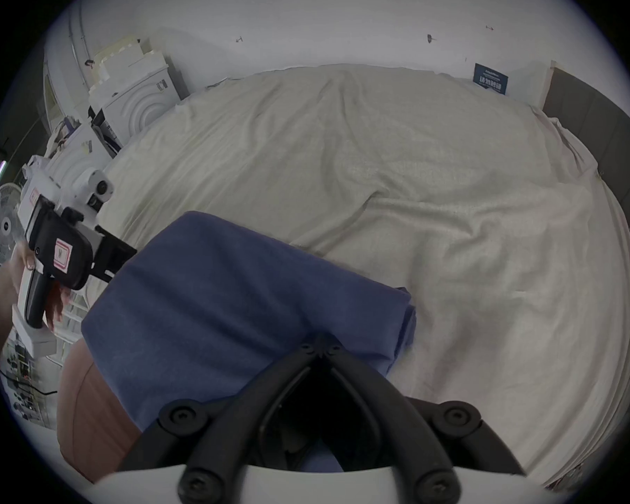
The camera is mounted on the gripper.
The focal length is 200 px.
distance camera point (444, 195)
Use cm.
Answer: 15.2cm
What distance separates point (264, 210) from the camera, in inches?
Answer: 7.1in
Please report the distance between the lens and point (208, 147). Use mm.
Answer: 277mm
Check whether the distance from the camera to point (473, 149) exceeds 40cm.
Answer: No
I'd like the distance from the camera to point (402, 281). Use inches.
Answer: 5.1in
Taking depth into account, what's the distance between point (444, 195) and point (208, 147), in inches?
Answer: 13.8in
